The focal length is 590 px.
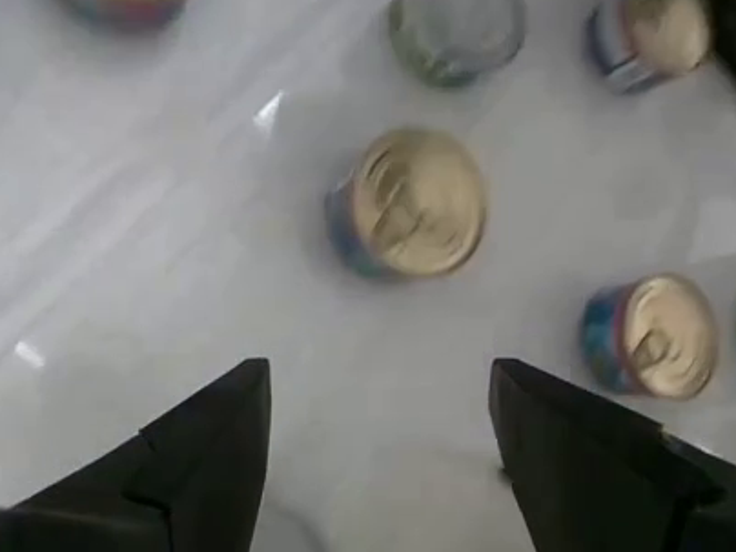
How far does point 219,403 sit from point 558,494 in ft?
0.163

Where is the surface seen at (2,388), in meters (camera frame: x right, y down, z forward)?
(-0.173, 0.054, 0.266)

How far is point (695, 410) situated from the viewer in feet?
1.543

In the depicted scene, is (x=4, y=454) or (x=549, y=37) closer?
(x=4, y=454)

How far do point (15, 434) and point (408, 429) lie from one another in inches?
8.41

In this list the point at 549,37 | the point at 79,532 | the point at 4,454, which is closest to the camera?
the point at 79,532

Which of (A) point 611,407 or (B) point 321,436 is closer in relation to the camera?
(A) point 611,407

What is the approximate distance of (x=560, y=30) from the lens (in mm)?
481

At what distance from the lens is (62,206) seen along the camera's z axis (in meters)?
0.292

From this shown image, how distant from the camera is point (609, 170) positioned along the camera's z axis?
0.477 metres

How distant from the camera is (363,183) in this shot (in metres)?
0.323

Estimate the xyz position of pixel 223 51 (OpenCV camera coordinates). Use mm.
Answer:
(-86, -133, 347)

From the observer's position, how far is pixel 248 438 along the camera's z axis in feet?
0.277

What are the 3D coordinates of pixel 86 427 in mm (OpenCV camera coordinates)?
(-139, 75, 279)

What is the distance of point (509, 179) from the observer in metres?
0.430

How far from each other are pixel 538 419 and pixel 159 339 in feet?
0.828

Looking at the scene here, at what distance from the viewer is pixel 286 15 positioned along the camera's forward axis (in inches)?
14.62

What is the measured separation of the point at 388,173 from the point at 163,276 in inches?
5.33

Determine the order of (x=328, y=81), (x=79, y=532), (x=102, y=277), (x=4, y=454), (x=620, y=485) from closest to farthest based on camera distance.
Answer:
(x=79, y=532) < (x=620, y=485) < (x=4, y=454) < (x=102, y=277) < (x=328, y=81)

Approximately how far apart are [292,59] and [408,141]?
9.5cm

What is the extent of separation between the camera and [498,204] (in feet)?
1.381

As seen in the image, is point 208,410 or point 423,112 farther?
point 423,112

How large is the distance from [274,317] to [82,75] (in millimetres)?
167
